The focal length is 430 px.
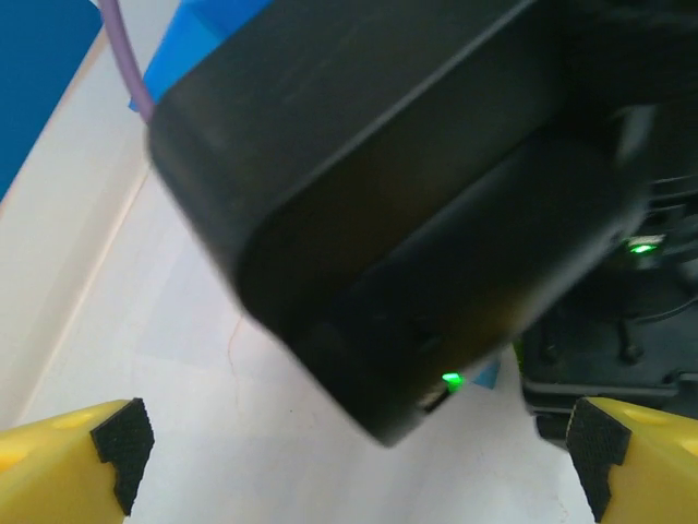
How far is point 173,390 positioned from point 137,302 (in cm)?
13.9

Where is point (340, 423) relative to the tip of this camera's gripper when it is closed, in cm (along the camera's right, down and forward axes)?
(-0.8, 9.1, 24.1)

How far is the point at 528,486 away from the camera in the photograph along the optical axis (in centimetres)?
25.9

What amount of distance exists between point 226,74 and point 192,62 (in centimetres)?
52.2

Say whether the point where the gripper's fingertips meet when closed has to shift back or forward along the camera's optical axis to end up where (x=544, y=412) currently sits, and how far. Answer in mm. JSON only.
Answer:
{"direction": "forward", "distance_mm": 58}

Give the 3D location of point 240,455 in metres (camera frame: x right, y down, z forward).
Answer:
(-0.095, 0.168, 0.369)

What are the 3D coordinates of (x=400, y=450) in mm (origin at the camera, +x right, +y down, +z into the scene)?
(37, 135, 305)

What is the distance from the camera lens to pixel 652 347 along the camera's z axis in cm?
13.2

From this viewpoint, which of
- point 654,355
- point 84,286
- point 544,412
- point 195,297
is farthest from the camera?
point 84,286

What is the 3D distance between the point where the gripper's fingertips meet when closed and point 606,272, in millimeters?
89

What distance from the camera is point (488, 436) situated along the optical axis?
0.280 m

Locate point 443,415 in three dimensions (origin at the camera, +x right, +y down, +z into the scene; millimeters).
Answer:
(66, 108, 299)

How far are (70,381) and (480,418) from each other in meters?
0.502

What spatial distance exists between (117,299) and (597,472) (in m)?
0.576

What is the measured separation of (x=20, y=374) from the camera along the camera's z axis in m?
0.556

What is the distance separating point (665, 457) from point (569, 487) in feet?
0.739

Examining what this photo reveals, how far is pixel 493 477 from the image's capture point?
0.270m

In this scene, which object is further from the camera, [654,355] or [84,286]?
[84,286]

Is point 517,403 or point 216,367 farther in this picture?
point 216,367

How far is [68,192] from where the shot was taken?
22.26 inches

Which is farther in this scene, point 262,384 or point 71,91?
point 71,91

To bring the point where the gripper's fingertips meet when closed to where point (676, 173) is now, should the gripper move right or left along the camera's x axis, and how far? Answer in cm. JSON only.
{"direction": "right", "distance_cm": 6.9}

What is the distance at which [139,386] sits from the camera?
46.4 centimetres

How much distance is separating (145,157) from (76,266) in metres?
0.187

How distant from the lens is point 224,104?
0.195 ft

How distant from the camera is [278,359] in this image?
38.6 cm

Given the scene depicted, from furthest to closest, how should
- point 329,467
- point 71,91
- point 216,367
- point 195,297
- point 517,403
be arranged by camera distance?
1. point 71,91
2. point 195,297
3. point 216,367
4. point 329,467
5. point 517,403
